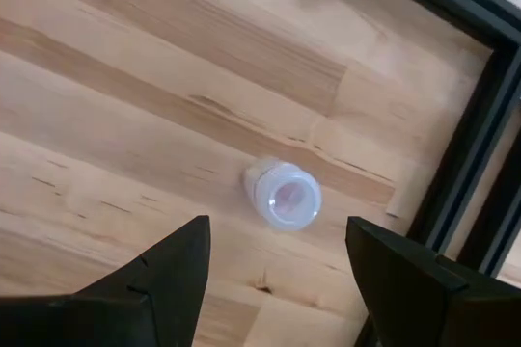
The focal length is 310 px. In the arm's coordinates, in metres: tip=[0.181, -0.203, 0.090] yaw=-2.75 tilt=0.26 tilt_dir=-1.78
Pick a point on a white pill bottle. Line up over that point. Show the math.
White pill bottle: pixel (283, 196)
Spot straight below the gripper: (246, 180)
Gap right in the image ≈ 0.013 m
Gap up in the image ≈ -0.001 m
Image right, in the arm's axes = (cos(yaw), sin(yaw)) = (cos(-2.75), sin(-2.75)) = (-0.924, -0.382)
Image up, in the arm's axes = (-sin(yaw), cos(yaw)) = (0.382, -0.924)
Move = gap right × image right + gap up × image up = 0.013 × (-0.924, -0.382) + (-0.001) × (0.382, -0.924) = (-0.012, -0.004) m
Goal = tip + move = (0.181, -0.203) + (-0.012, -0.004) = (0.169, -0.207) m
Length of the move = √((-0.012)² + (-0.004)²) = 0.013 m
Lined up before the move (within 0.02 m)? 0.013 < 0.02, so yes
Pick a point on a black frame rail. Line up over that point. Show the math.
Black frame rail: pixel (461, 175)
Spot straight below the gripper: (246, 180)
Gap right in the image ≈ 0.155 m
Gap up in the image ≈ 0.001 m
Image right, in the arm's axes = (cos(yaw), sin(yaw)) = (cos(-2.75), sin(-2.75)) = (-0.924, -0.382)
Image up, in the arm's axes = (-sin(yaw), cos(yaw)) = (0.382, -0.924)
Move = gap right × image right + gap up × image up = 0.155 × (-0.924, -0.382) + 0.001 × (0.382, -0.924) = (-0.143, -0.060) m
Goal = tip + move = (0.181, -0.203) + (-0.143, -0.060) = (0.038, -0.263) m
Length of the move = √((-0.143)² + (-0.060)²) = 0.155 m
Lined up before the move (within 0.02 m)? 0.155 ≥ 0.02, so no
